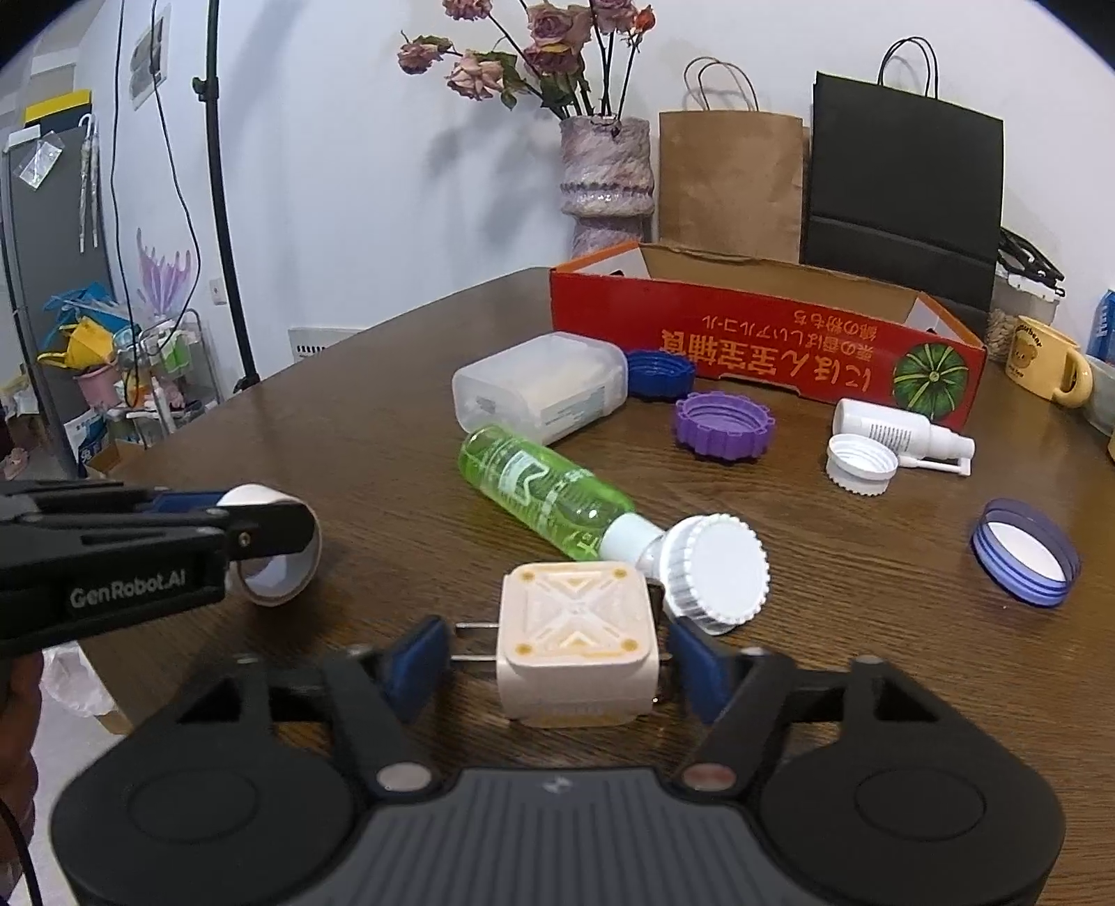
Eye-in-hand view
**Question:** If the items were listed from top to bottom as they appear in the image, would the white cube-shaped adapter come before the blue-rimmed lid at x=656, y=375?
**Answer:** no

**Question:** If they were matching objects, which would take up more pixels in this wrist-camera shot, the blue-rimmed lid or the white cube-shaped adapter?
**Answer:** the white cube-shaped adapter

